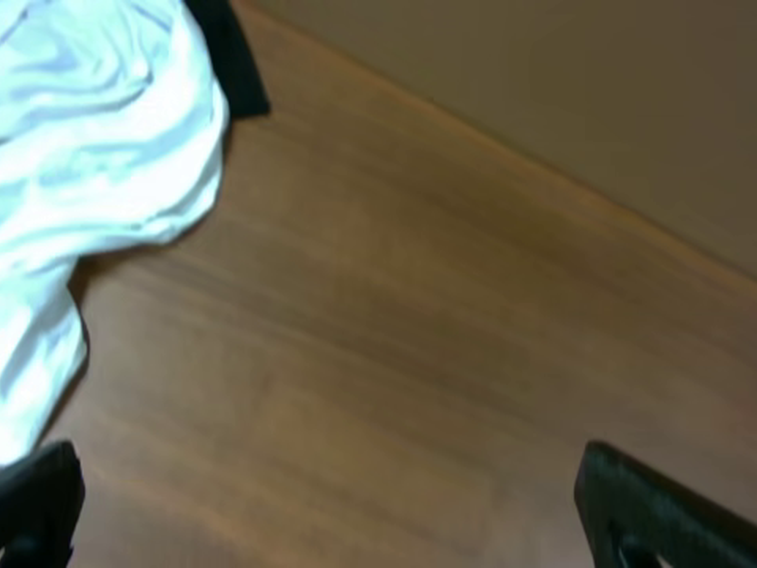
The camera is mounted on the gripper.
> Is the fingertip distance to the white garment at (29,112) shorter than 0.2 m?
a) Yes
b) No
b
